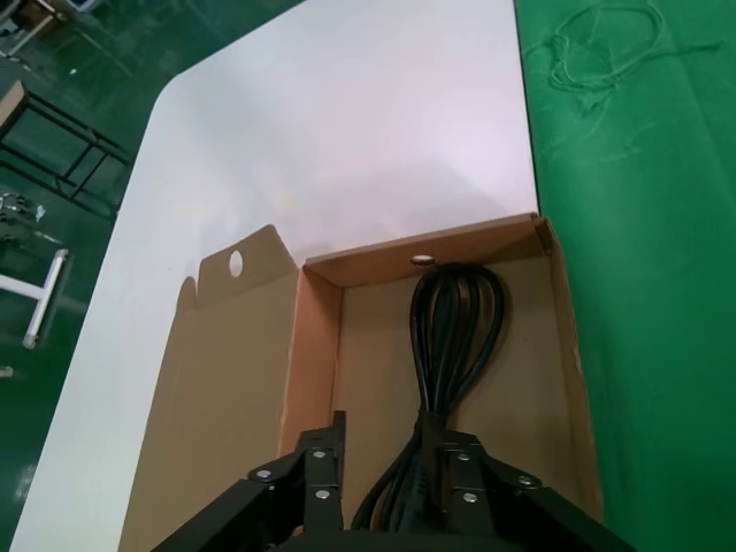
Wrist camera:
holed lid (x, y): [229, 346]
true distance the spot at pixel [706, 269] to the spot at pixel [398, 123] (centimetres): 25.1
